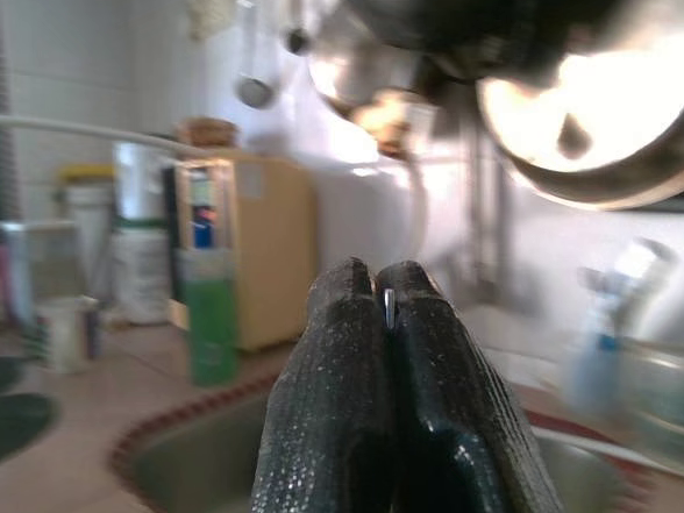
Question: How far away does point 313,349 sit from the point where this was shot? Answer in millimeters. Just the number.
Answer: 66

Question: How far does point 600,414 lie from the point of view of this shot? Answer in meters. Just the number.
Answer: 0.462

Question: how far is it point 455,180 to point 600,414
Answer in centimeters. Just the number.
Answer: 31.2

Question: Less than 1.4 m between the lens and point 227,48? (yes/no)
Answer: yes

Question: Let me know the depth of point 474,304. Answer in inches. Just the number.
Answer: 23.7

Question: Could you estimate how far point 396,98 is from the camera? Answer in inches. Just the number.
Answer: 16.1

